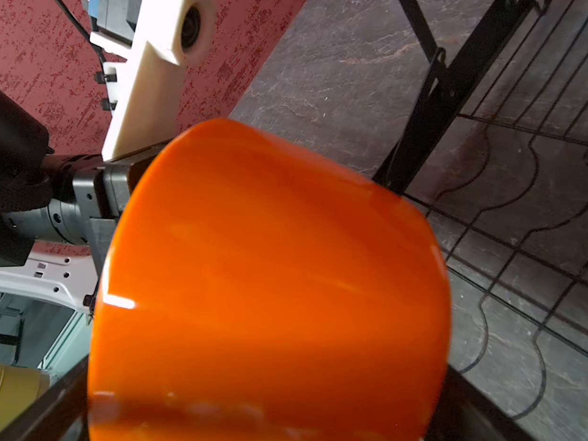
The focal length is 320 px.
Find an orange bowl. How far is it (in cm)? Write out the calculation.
Position in the image: (271, 324)
Edge pixels: (99, 289), (449, 327)
Size in pixels = √((449 − 99)² + (327 − 289)²) = 352 px
Real size ≈ 7.5 cm
Depth = focal length × real size / size in pixels = 320 × 7.5 / 352 = 6.8 cm
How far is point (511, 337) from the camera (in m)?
0.227
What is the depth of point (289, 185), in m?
0.079
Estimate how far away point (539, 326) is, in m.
0.218
